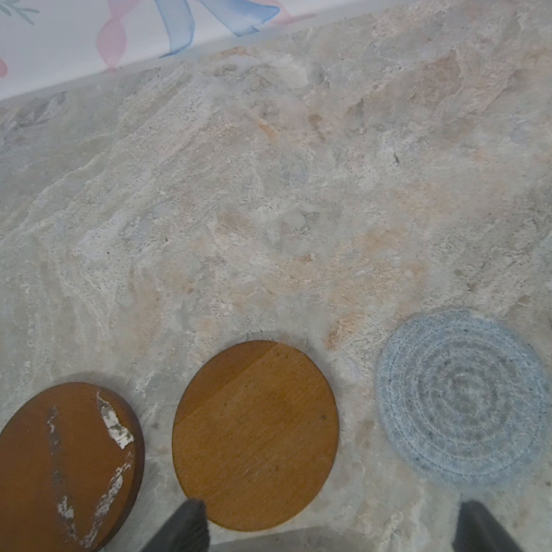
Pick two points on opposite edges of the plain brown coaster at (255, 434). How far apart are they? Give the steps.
Actual span ≈ 10.7 cm
Edges: (195, 375), (315, 495)
Apparent span = sqrt((315 - 195)^2 + (495 - 375)^2) = 170 px
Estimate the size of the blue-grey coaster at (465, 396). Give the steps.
Actual span ≈ 10.3 cm
Edges: (403, 457), (521, 338)
Apparent span = sqrt((521 - 403)^2 + (457 - 338)^2) = 168 px
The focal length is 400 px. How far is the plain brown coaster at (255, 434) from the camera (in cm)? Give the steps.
Distance from the camera = focal length * actual span / apparent span = 400 * 10.7 / 170 = 25.2 cm
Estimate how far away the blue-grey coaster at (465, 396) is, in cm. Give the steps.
Distance from the camera = focal length * actual span / apparent span = 400 * 10.3 / 168 = 24.5 cm
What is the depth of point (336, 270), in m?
0.299
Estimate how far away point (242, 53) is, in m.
0.386
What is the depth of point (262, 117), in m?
0.357
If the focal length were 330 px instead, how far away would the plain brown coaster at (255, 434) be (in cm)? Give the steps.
Distance from the camera = focal length * actual span / apparent span = 330 * 10.7 / 170 = 20.8 cm
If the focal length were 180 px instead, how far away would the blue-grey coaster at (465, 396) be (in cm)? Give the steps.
Distance from the camera = focal length * actual span / apparent span = 180 * 10.3 / 168 = 11.0 cm
